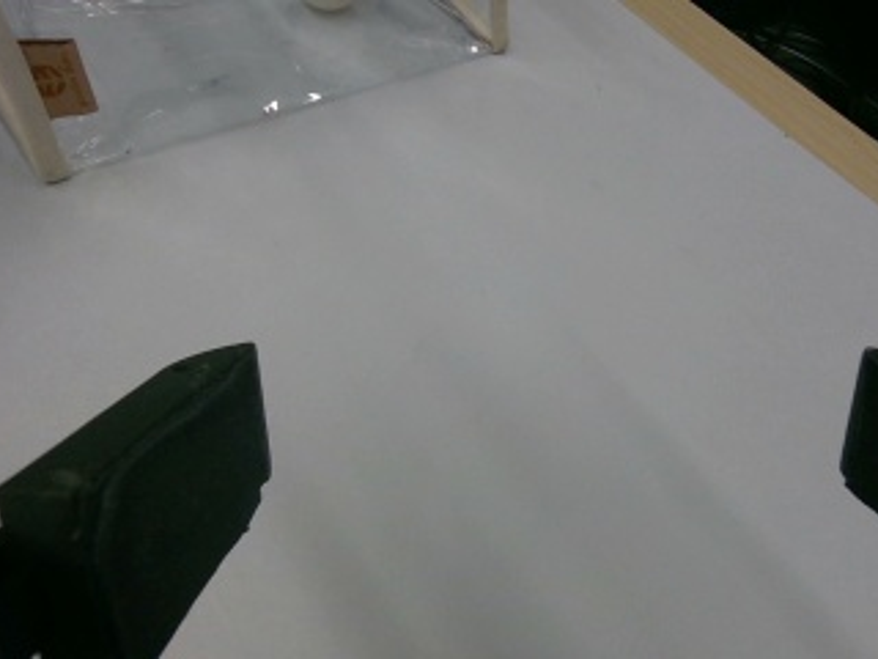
Operator: Whats the length of the tan label
(in cm)
Robot: 3.0
Operator: Ignore everything else; how wide is the tan label? (in cm)
Robot: 1.8
